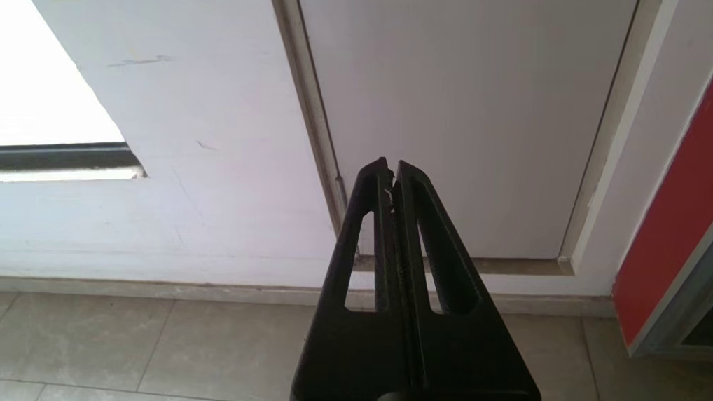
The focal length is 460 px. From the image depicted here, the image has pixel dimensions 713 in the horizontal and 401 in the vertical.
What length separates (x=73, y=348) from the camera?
137.0 cm

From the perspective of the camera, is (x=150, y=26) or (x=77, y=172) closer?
(x=150, y=26)

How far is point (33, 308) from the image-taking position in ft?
4.87

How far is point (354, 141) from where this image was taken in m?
0.93

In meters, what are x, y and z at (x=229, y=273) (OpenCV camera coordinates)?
(-0.361, 0.205, 1.306)

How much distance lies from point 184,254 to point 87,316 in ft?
1.52

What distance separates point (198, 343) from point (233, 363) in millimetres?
134

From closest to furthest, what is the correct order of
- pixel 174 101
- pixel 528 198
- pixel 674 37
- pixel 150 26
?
pixel 674 37 → pixel 150 26 → pixel 174 101 → pixel 528 198

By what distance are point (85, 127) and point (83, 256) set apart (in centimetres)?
48.0

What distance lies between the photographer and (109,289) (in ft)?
4.74

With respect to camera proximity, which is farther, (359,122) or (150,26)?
(359,122)

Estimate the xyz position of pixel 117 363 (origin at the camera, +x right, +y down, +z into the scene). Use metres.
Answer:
(-0.690, 0.469, 1.319)

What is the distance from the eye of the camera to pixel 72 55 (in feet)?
2.66

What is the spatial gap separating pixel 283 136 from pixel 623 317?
0.85 metres

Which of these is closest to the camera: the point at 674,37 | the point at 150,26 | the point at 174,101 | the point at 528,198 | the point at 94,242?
the point at 674,37

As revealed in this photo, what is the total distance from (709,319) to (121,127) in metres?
1.20

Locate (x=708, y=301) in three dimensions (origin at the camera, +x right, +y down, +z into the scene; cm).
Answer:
(62.3, 17.8, 81.8)

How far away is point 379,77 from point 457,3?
18.1cm

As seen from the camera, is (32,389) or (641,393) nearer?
(641,393)

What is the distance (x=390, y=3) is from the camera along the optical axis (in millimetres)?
709

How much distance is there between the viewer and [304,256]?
1.20m

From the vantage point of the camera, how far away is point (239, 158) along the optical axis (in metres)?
0.96

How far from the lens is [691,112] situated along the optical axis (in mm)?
746
